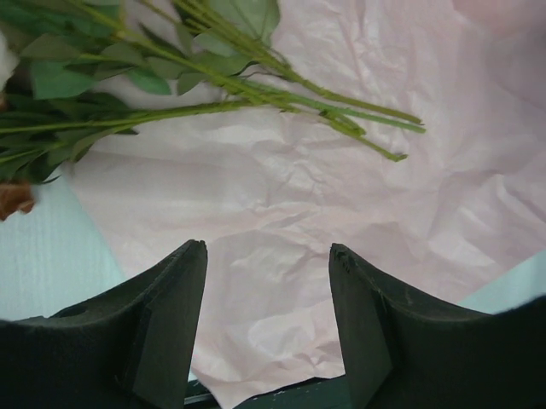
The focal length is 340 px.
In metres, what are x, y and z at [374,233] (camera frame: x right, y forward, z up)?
(0.105, 0.352, -0.029)

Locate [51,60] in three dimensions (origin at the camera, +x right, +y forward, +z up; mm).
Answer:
(-121, 180, 80)

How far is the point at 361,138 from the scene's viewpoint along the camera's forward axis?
323mm

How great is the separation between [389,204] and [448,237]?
0.324 ft

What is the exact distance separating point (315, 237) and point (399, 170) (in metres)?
0.12

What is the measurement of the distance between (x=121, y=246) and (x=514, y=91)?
1.476 feet

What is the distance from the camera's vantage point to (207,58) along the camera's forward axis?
242 mm

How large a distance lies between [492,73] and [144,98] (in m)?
0.37

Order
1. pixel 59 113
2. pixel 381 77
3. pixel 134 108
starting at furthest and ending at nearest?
pixel 381 77 > pixel 134 108 > pixel 59 113

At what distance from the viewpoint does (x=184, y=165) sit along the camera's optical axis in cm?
26.8

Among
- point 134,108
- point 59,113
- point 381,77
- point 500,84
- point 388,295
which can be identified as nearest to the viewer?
point 388,295

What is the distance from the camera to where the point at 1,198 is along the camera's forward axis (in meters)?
0.20

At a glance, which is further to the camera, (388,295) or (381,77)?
(381,77)

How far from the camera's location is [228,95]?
0.26 m

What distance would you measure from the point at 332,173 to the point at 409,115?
0.11 meters

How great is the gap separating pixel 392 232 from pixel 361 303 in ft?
0.94

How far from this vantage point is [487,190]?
0.39 meters

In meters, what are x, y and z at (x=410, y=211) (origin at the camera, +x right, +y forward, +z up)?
(0.151, 0.368, -0.006)

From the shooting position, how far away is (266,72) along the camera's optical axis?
0.878ft

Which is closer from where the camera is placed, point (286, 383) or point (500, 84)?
point (286, 383)

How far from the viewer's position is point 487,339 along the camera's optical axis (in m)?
0.04

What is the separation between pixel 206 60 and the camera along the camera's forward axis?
0.793 feet

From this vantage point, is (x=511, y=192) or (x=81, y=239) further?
(x=511, y=192)
